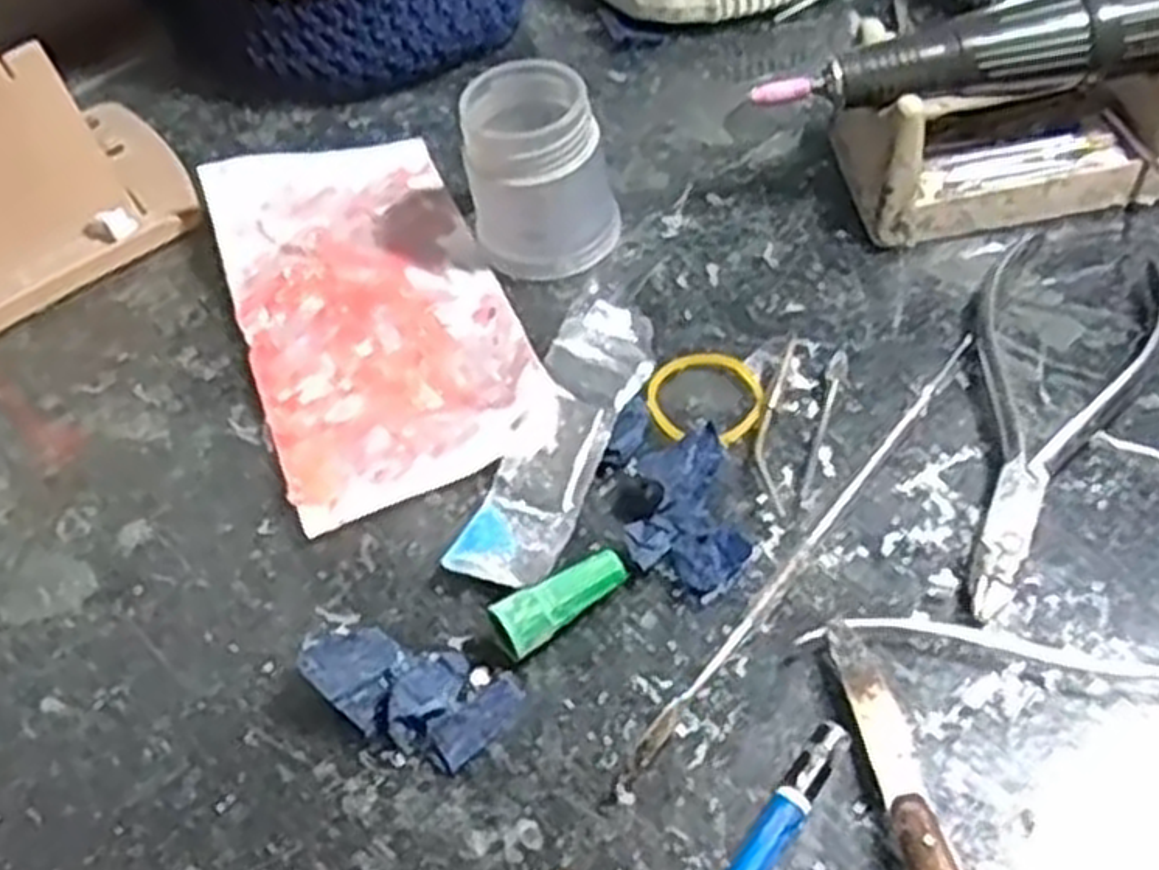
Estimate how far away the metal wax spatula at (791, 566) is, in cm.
28.7
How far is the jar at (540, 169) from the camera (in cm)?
35.1
